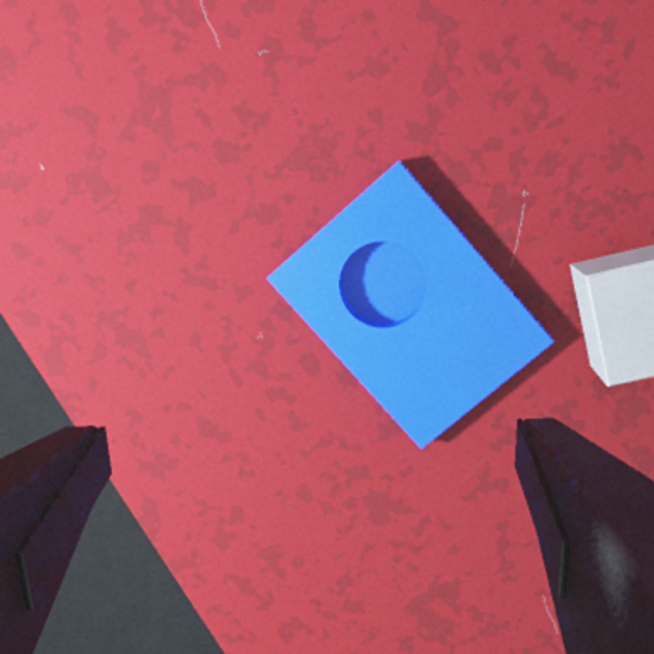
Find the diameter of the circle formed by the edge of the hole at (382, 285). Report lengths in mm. 40
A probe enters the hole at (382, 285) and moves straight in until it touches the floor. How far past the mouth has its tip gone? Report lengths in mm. 11
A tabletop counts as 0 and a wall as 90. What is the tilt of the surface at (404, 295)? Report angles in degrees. 0
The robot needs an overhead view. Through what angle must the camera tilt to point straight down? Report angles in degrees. 14
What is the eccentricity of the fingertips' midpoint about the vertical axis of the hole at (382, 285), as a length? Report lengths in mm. 11
